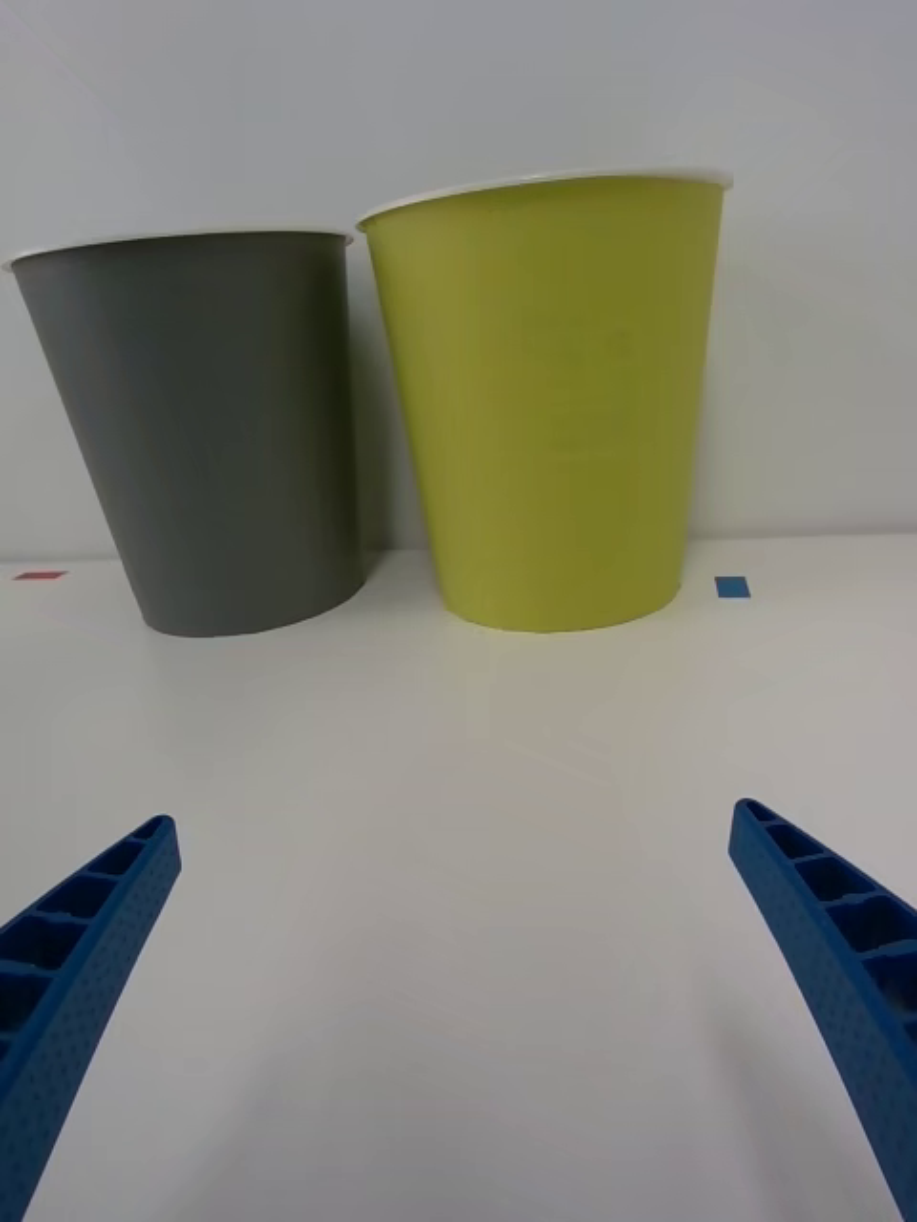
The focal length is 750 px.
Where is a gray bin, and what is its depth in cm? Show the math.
Position in the image: (214, 422)
Edge pixels: (177, 235), (196, 635)
Size in the image = √((196 - 177)² + (635 - 235)²) = 400 px
True size ≈ 23.2 cm
Depth = focal length × true size / size in the image = 750 × 23.2 / 400 = 43.5 cm
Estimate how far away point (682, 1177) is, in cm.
16.1
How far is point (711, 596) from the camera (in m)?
0.47
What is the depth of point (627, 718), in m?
0.34
